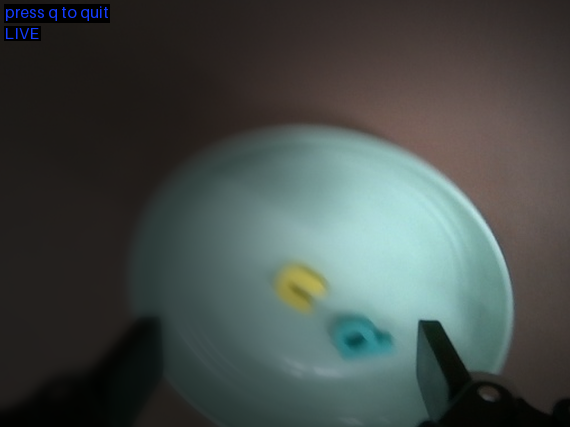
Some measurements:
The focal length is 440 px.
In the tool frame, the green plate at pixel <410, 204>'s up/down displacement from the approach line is 0.04 meters up.
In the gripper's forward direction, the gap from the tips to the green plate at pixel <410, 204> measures 0.06 meters.
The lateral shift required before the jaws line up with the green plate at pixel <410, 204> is 0.06 meters right.
